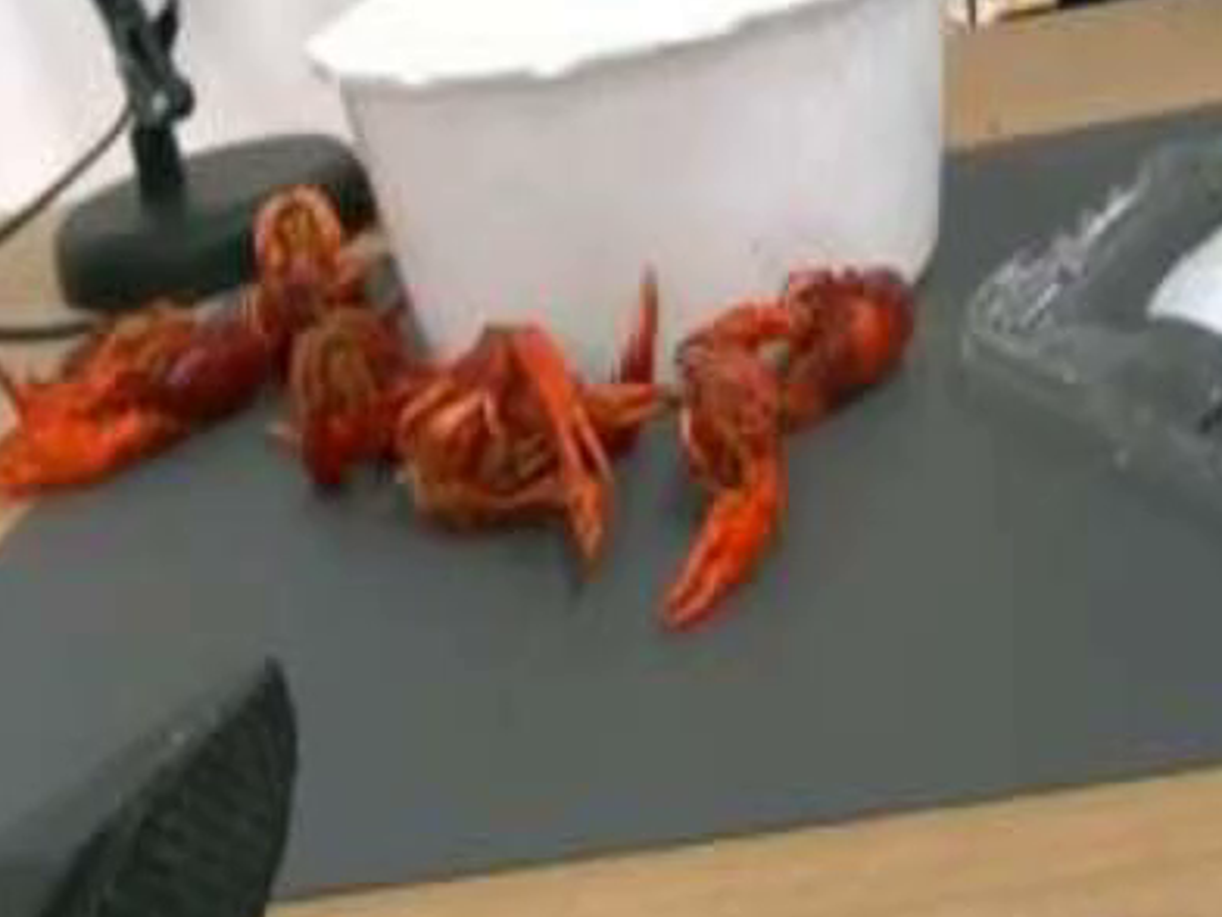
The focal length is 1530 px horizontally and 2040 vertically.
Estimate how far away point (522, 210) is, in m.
0.450
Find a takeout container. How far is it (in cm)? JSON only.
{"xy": [690, 92], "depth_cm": 43.2}
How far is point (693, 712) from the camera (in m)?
0.336
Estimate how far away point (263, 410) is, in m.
0.540
